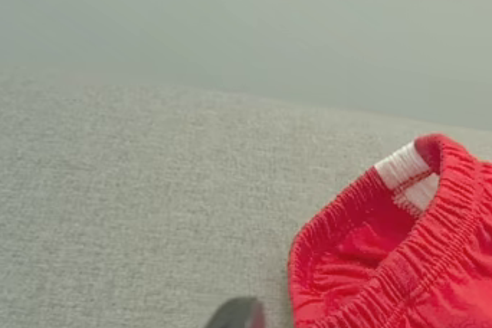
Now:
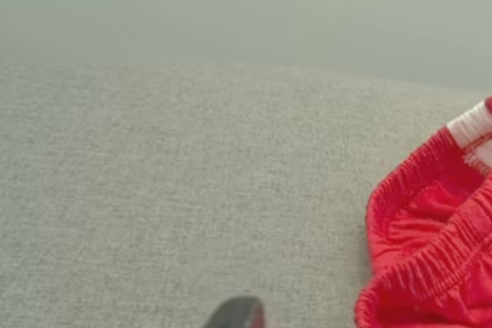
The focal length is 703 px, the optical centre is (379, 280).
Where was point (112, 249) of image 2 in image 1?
[10, 300]
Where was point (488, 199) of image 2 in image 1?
[414, 252]
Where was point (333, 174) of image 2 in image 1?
[256, 213]
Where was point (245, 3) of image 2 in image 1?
[176, 20]
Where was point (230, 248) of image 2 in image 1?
[142, 297]
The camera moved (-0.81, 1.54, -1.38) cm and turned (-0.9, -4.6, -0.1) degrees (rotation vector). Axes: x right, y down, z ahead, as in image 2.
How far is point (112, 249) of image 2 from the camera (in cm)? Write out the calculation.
Match in image 1: (10, 300)
Lens distortion: small
Without the rotation = (10, 300) rotated by (0.9, 4.6, 0.1) degrees = (79, 288)
Parallax in y = 288 - 249 = 39 px
Pixels from centre = 288 - 280 = 8 px
Depth = (focal length * move down - pixels from centre * move ahead) / parallax = (703 * 1.54 - 8 * (-1.38)) / 39 = (1082.62 - (-11.04)) / 39 = 1093.66 / 39 = 28.0 cm
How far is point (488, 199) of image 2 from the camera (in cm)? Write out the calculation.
Match in image 1: (414, 252)
Lens distortion: small
Without the rotation = (414, 252) rotated by (0.9, 4.6, 0.1) degrees = (471, 241)
Parallax in y = 241 - 199 = 42 px
Pixels from centre = 241 - 280 = -39 px
Depth = (focal length * move down - pixels from centre * move ahead) / parallax = (703 * 1.54 - (-39) * (-1.38)) / 42 = (1082.62 - 53.82) / 42 = 1028.8 / 42 = 24.5 cm
